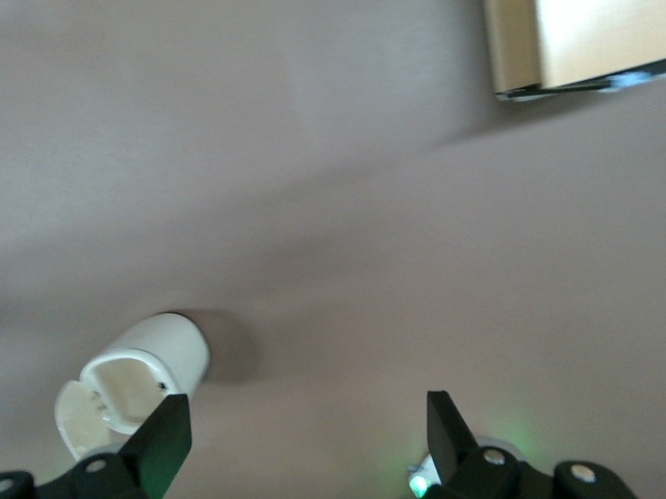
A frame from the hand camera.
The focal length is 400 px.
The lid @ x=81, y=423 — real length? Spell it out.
Nine centimetres.
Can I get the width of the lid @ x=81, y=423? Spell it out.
Six centimetres.
